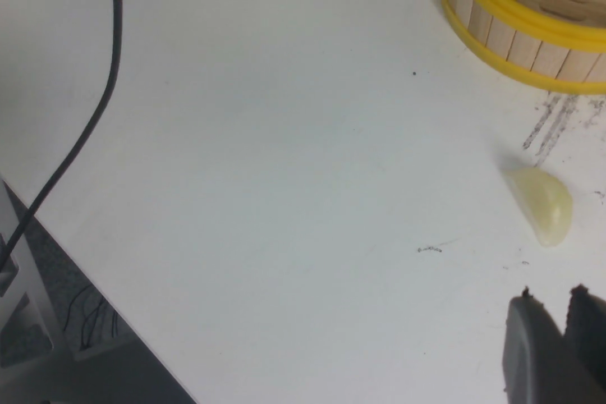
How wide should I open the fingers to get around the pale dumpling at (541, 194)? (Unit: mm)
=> about 31 mm
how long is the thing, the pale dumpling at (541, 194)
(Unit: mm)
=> about 53 mm
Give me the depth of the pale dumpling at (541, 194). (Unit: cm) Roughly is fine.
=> about 33 cm
